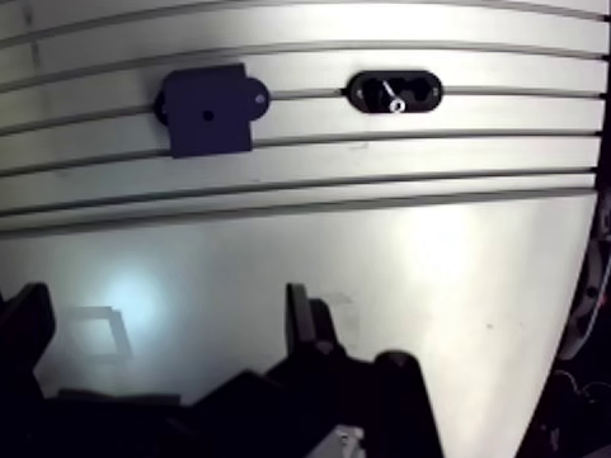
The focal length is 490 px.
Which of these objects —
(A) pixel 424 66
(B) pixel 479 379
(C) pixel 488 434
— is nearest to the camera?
(A) pixel 424 66

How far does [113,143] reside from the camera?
489 millimetres

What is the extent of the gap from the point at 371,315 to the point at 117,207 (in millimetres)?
333

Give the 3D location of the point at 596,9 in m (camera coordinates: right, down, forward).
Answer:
(0.362, -0.266, 0.474)

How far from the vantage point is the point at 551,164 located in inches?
21.85

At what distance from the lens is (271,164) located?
1.705ft

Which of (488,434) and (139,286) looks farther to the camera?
(488,434)

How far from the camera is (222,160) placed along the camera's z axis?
0.512m

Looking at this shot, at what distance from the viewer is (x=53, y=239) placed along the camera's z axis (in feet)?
1.686

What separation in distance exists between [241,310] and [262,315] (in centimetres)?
2.6

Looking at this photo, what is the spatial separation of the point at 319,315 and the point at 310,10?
389mm

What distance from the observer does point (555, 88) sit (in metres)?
0.514

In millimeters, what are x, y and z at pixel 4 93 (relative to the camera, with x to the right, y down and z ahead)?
(-326, -153, 445)

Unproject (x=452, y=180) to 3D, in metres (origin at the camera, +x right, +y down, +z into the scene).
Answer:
(0.173, -0.056, 0.552)

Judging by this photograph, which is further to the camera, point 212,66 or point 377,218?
point 377,218

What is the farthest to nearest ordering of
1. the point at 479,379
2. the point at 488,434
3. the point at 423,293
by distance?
the point at 488,434 → the point at 479,379 → the point at 423,293

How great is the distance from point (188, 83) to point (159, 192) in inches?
6.20

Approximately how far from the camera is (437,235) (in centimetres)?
56.7

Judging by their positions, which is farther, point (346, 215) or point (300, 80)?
point (346, 215)

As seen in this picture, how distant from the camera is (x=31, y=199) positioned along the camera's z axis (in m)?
0.502

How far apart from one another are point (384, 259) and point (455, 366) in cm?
22.0

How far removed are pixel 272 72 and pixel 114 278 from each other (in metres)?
0.299

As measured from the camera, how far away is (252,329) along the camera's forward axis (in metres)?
0.597
